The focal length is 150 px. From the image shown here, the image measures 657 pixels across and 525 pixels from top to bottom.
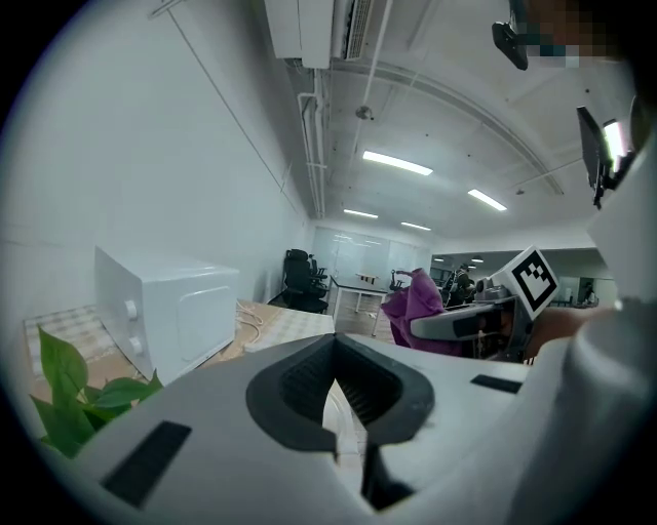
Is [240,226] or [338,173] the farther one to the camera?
[338,173]

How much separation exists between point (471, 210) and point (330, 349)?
6.53 meters

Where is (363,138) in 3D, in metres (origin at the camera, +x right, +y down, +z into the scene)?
(0.686, -2.561, 2.736)

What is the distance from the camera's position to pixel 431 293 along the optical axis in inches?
6.64

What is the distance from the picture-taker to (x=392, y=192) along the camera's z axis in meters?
4.58

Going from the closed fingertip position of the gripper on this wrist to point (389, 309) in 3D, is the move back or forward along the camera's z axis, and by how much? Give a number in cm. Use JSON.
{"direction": "forward", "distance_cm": 9.7}

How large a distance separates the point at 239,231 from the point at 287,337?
1.45 metres

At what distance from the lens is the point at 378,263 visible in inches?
213.85

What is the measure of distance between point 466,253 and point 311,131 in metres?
6.61

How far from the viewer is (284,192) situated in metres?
2.68

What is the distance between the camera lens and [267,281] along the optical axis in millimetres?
2686

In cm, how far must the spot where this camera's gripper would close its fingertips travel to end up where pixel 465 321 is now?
13.4

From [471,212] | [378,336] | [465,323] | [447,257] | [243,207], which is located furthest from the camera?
[447,257]

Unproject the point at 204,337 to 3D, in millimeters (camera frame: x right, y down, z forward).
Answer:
(-324, 200, 308)

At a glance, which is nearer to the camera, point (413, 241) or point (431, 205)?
point (431, 205)

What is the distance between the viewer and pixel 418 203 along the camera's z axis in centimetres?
487.5

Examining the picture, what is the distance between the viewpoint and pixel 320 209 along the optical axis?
5083 millimetres

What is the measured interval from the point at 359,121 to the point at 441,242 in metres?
5.52

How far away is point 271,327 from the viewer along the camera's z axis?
0.63 meters

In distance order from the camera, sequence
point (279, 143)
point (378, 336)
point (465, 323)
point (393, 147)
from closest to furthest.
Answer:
point (465, 323), point (279, 143), point (378, 336), point (393, 147)

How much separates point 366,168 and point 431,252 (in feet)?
12.86

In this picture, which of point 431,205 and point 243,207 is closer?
point 243,207

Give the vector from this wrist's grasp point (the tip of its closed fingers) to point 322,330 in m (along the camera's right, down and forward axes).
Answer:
(-0.048, 0.287, 0.598)

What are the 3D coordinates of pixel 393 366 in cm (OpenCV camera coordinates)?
(3.0, 5.1, 6.3)

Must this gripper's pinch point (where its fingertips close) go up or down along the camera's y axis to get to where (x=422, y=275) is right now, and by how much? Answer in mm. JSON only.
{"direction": "up", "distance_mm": 34}

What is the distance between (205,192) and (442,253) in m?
6.80

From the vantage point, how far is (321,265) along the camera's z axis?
18.317ft
